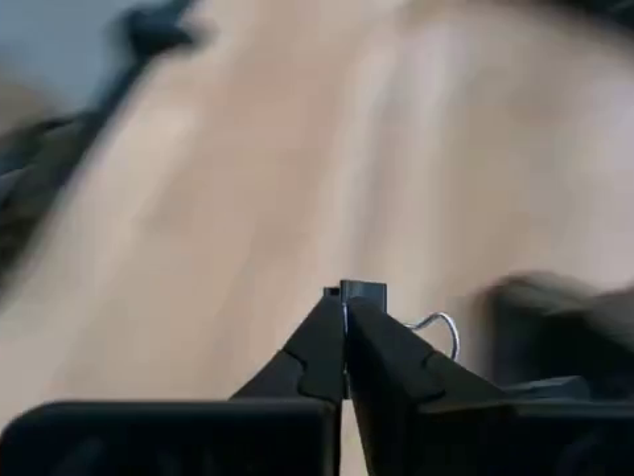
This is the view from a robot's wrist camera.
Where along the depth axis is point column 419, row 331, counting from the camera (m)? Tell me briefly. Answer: Point column 419, row 331 is at a depth of 0.247 m.
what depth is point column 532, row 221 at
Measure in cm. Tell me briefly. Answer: Point column 532, row 221 appears at a camera distance of 30.9 cm.
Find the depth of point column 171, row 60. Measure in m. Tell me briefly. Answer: From the viewpoint of this photo, point column 171, row 60 is 0.291 m away.
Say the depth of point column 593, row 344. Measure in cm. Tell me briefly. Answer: In this image, the depth of point column 593, row 344 is roughly 23.9 cm.
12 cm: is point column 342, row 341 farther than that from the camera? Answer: no
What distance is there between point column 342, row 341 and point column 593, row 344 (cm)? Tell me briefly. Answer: The distance from point column 342, row 341 to point column 593, row 344 is 22.0 cm.
